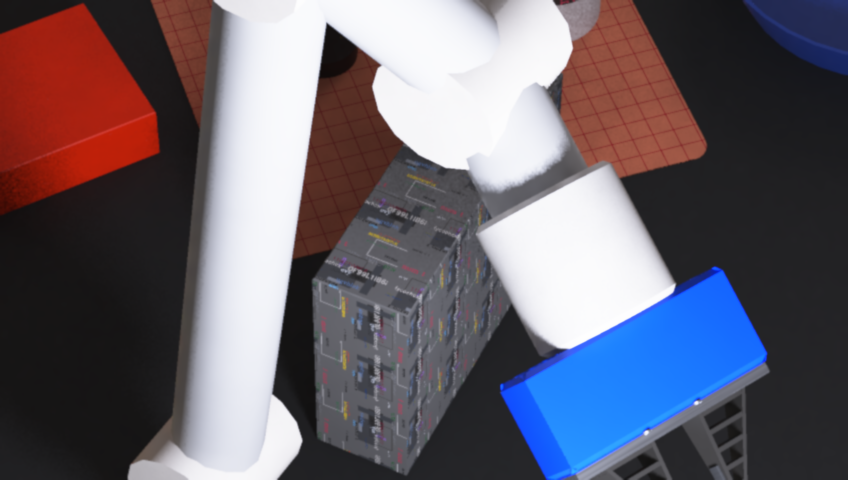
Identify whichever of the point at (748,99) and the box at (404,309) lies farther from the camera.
point at (748,99)
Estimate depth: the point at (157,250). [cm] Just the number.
194
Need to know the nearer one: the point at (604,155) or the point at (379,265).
point at (379,265)
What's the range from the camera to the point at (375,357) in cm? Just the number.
175
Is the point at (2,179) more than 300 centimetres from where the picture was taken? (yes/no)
No
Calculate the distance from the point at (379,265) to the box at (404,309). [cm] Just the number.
4
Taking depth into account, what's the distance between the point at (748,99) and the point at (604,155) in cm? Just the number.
12
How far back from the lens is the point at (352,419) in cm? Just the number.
181
